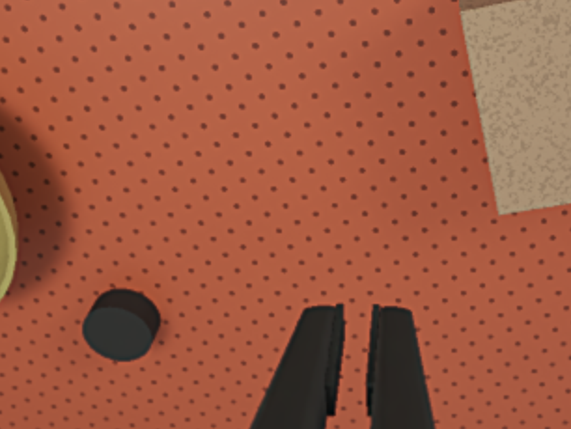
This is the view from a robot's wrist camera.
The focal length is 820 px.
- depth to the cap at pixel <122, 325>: 43.2 centimetres
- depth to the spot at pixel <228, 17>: 35.2 centimetres
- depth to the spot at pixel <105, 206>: 41.4 centimetres
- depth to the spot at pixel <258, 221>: 40.5 centimetres
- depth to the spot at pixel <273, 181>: 39.1 centimetres
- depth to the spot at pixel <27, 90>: 38.7 centimetres
